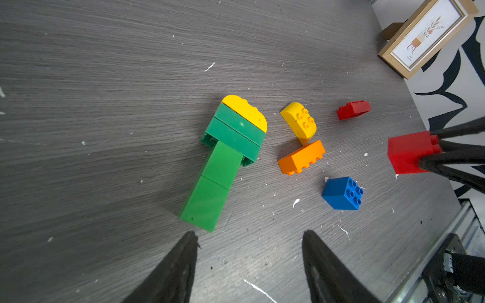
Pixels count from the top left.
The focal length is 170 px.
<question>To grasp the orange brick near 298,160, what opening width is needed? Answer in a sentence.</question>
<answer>Width-wise, the orange brick near 298,160 comes in at 28 millimeters.</answer>
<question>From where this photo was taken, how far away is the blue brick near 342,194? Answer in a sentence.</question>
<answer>The distance between the lens and the blue brick near 342,194 is 234 millimeters.</answer>
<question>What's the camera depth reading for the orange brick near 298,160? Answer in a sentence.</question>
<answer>In this image, the depth of the orange brick near 298,160 is roughly 217 millimeters.</answer>
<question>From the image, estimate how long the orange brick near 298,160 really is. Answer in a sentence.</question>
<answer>Along its longest axis, the orange brick near 298,160 measures 68 millimeters.</answer>
